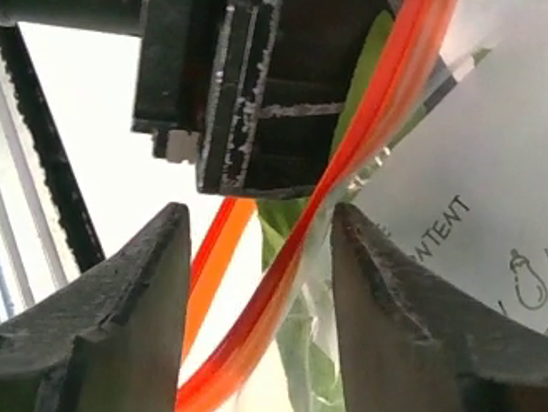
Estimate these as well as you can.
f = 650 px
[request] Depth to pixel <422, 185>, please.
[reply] 0.164 metres
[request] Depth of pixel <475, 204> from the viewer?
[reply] 0.164 metres
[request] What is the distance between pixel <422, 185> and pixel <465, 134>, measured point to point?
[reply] 0.018 metres
